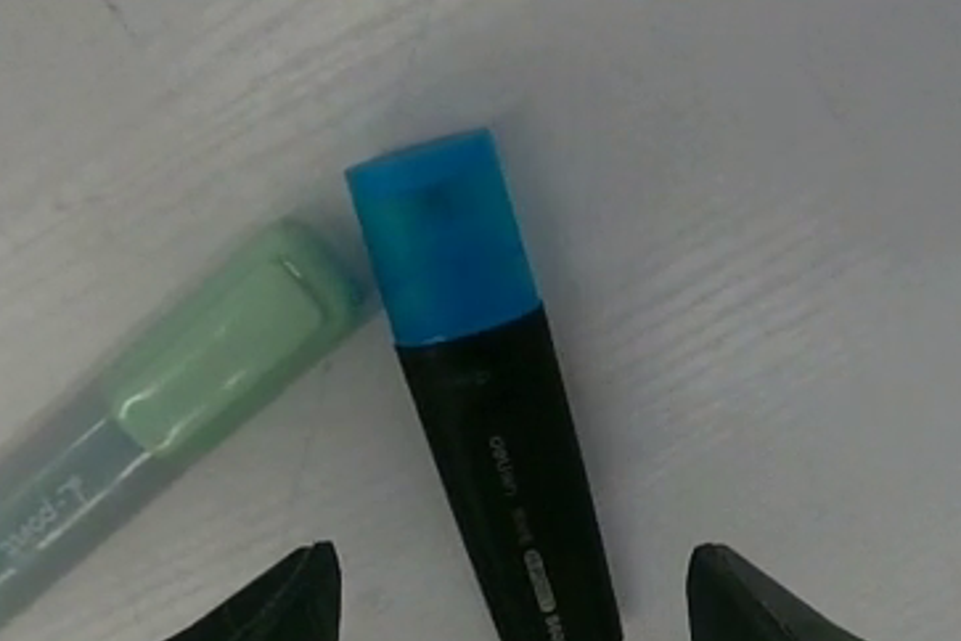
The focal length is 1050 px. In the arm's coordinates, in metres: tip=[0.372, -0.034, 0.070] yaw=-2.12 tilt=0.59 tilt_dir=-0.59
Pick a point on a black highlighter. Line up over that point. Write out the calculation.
Black highlighter: pixel (506, 491)
Where the gripper would land: (506, 435)
Gap right in the picture ≈ 0.000 m
Gap up in the picture ≈ -0.011 m
Picture right, in the arm's axes = (cos(yaw), sin(yaw)) = (cos(-2.12), sin(-2.12)) = (-0.522, -0.853)
Picture up, in the arm's axes = (-sin(yaw), cos(yaw)) = (0.853, -0.522)
Move = gap right × picture right + gap up × picture up = 0.000 × (-0.522, -0.853) + (-0.011) × (0.853, -0.522) = (-0.009, 0.006) m
New position = tip + move = (0.372, -0.034) + (-0.009, 0.006) = (0.363, -0.028) m
Length of the move = √((-0.009)² + 0.006²) = 0.011 m
Already lined up (within 0.02 m)? 0.011 < 0.02, so yes
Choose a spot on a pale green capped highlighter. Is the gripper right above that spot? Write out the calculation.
Pale green capped highlighter: pixel (104, 451)
Where the gripper would land: (506, 435)
Gap right in the picture ≈ -0.073 m
Gap up in the picture ≈ -0.002 m
Picture right, in the arm's axes = (cos(yaw), sin(yaw)) = (cos(-2.12), sin(-2.12)) = (-0.522, -0.853)
Picture up, in the arm's axes = (-sin(yaw), cos(yaw)) = (0.853, -0.522)
Move = gap right × picture right + gap up × picture up = -0.073 × (-0.522, -0.853) + (-0.002) × (0.853, -0.522) = (0.036, 0.063) m
New position = tip + move = (0.372, -0.034) + (0.036, 0.063) = (0.408, 0.029) m
Length of the move = √(0.036² + 0.063²) = 0.073 m
Lined up (within 0.02 m)? 0.073 ≥ 0.02, so no
